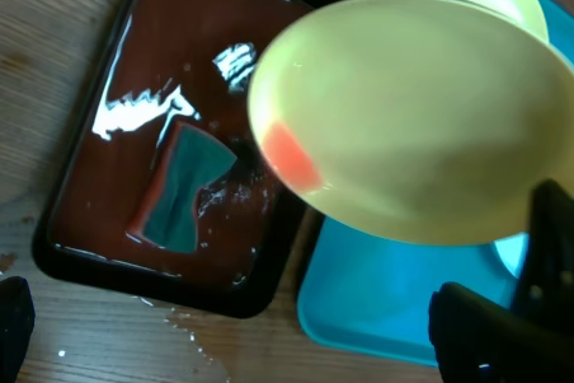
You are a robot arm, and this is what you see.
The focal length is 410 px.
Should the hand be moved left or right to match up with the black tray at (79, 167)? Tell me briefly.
Hmm, left.

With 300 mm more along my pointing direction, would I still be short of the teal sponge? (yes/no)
No

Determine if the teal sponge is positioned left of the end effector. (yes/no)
Yes

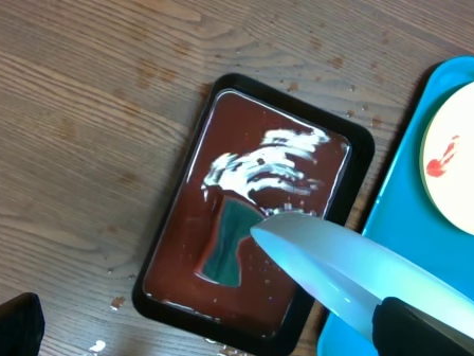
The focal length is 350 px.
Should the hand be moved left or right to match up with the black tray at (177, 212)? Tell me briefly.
Hmm, left.

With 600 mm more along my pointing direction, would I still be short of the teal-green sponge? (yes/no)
No

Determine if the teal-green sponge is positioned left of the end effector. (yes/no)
No

